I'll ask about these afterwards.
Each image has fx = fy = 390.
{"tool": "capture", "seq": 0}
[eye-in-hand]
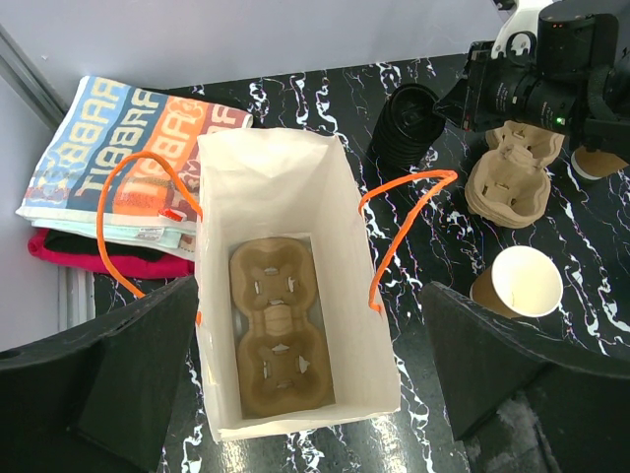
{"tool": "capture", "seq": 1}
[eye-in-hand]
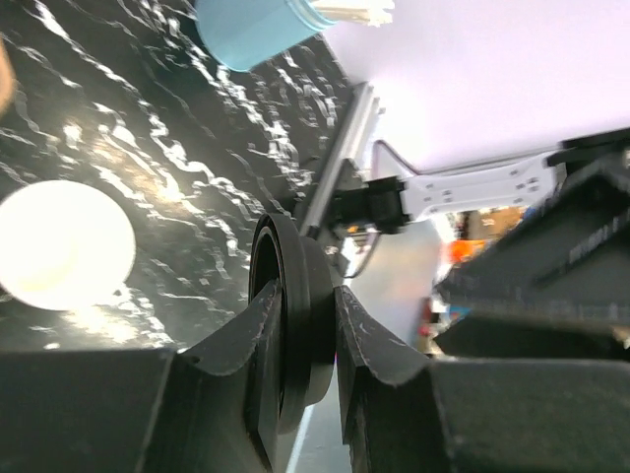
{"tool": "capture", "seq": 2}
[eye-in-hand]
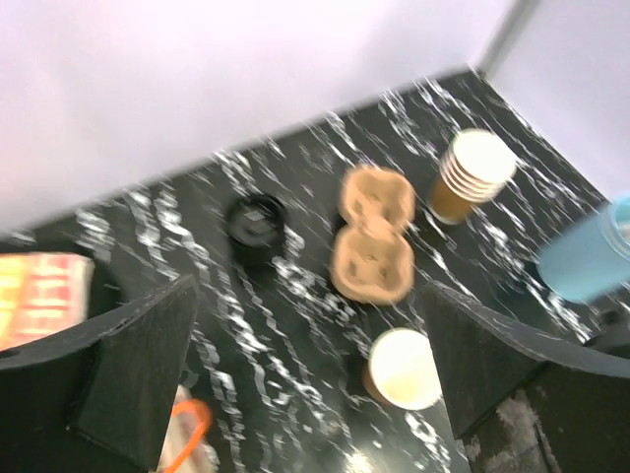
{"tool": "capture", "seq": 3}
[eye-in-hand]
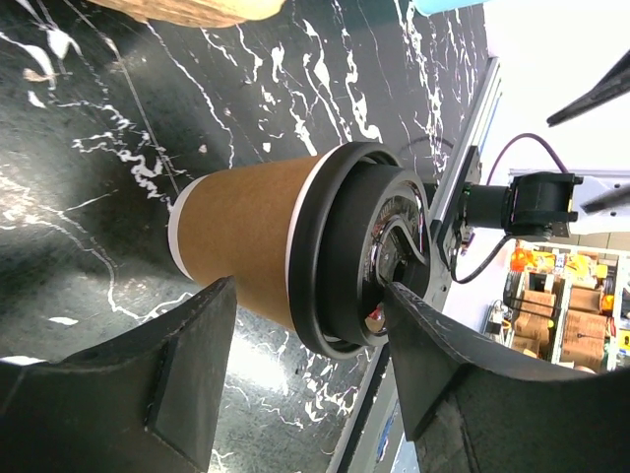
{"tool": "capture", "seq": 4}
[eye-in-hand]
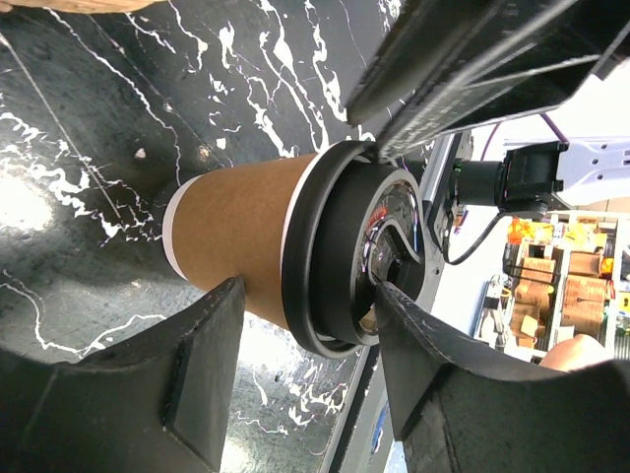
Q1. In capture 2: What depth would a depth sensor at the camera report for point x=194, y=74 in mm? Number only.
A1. 504

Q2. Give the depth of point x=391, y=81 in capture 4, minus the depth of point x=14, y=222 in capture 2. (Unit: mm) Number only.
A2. -401

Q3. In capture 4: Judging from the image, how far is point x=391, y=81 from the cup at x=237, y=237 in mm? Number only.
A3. 82

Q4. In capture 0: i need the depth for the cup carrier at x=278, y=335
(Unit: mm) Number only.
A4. 469

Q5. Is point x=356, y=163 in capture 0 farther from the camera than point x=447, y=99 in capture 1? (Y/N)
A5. N.

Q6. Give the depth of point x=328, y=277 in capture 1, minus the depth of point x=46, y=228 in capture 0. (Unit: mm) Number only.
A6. -367

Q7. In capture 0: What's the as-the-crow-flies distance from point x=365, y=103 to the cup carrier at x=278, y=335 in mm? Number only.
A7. 417

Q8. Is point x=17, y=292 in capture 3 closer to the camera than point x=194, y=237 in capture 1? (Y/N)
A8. Y.

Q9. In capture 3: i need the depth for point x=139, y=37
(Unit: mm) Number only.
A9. 167

